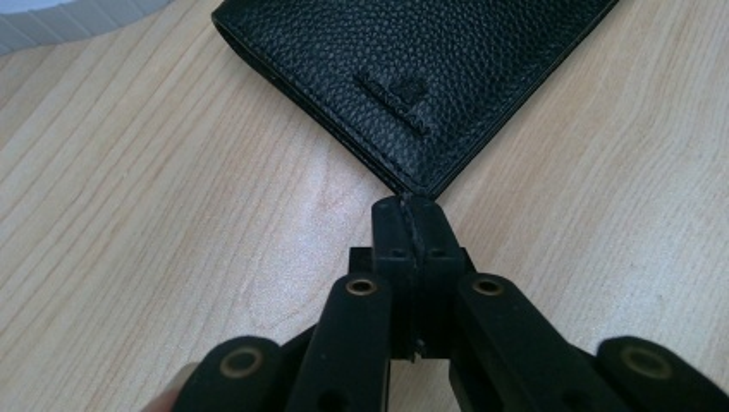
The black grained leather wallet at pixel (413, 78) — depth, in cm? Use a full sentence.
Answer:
From the viewpoint of this photo, the black grained leather wallet at pixel (413, 78) is 11.3 centimetres away.
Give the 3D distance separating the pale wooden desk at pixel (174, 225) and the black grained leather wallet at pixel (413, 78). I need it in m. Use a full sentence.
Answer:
Between the pale wooden desk at pixel (174, 225) and the black grained leather wallet at pixel (413, 78), the distance is 0.089 metres.
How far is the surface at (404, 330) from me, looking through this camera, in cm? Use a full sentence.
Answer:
From the viewpoint of this photo, the surface at (404, 330) is 8.0 centimetres away.
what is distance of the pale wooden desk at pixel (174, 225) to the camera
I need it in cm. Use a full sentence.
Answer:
From the viewpoint of this photo, the pale wooden desk at pixel (174, 225) is 12.0 centimetres away.
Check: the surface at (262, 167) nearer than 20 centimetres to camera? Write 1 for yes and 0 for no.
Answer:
1
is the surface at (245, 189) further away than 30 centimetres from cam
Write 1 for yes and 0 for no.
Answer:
0
